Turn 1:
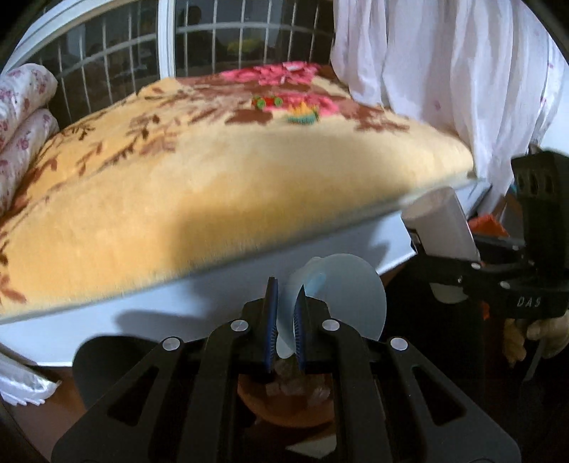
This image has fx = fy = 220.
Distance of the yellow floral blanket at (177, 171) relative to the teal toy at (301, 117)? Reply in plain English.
Approximately 0.260m.

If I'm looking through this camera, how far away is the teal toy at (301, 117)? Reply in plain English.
I'd estimate 0.369m.

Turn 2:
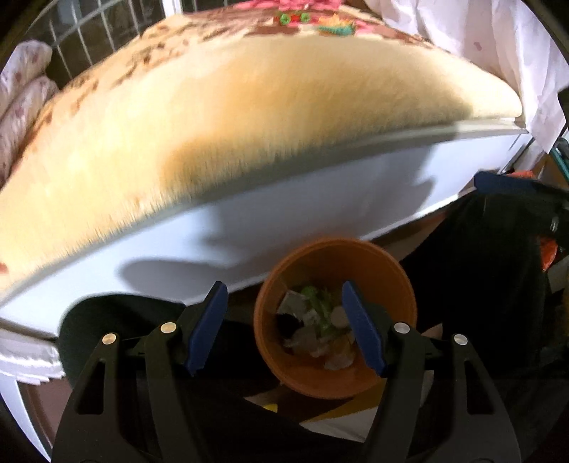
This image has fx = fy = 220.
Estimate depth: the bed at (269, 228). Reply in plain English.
Depth: 0.289m.

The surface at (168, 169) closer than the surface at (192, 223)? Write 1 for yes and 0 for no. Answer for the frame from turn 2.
1

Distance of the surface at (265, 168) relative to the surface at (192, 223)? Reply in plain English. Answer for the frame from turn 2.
roughly 0.118m

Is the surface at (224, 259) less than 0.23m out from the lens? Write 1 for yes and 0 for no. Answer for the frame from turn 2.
0

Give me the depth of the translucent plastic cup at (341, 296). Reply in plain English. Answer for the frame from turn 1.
Roughly 0.135m from the viewpoint.

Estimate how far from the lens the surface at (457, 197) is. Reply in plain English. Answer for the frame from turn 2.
The camera is 0.591m from the surface at (457, 197).

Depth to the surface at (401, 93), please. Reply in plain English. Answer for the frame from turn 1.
About 0.555m from the camera.

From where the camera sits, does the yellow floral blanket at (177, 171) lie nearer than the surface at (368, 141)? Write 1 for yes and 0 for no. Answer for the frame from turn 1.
1

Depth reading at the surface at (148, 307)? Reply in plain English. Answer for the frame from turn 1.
0.268m.

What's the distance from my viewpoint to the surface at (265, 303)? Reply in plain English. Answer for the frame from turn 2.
Roughly 0.300m from the viewpoint.

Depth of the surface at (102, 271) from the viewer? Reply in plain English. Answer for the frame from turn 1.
0.148m from the camera.

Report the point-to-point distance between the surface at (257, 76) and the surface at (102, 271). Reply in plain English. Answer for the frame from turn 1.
About 0.730m.

